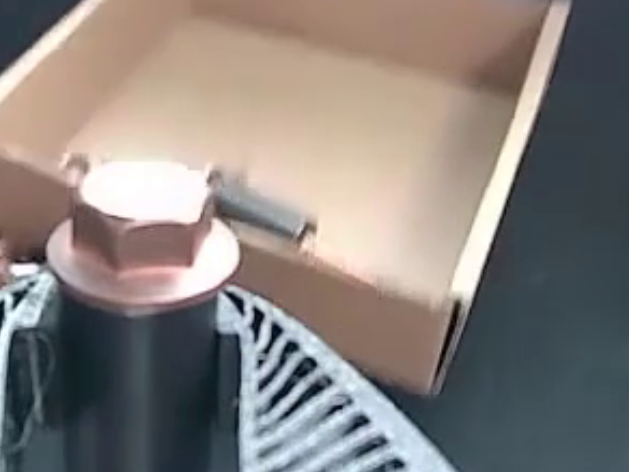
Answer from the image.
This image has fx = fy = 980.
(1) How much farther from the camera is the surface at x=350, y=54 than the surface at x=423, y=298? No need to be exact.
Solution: It's 13 cm deeper.
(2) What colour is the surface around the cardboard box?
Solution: The surface is a very dark grey, nearly black.
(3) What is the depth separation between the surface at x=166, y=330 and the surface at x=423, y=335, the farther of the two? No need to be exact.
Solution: The surface at x=423, y=335 is farther by 16 cm.
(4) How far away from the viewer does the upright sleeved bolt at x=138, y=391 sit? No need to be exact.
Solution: Approximately 12 cm.
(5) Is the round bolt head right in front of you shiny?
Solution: It's shiny, but six-sided, not round.
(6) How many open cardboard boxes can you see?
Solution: Just one.
